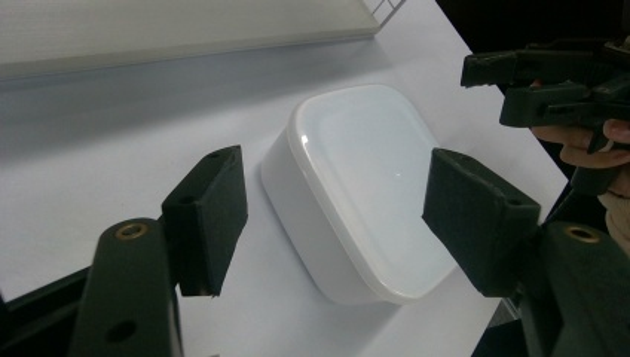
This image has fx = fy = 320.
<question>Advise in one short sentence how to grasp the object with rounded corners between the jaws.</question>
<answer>Close the jaws gently on its opposite sides so that it doesn't slip or get squashed.</answer>
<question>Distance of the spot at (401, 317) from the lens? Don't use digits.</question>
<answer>two hundred thirty millimetres</answer>
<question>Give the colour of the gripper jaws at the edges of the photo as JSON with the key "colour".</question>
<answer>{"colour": "black"}</answer>
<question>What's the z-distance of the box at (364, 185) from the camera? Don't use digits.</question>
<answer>one hundred seventy-five millimetres</answer>
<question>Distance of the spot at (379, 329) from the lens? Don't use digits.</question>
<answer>two hundred seventeen millimetres</answer>
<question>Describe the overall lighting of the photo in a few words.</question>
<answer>Dim, with soft shadows</answer>
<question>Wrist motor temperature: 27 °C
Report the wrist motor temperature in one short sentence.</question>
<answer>The wrist motor temperature is 27 °C.</answer>
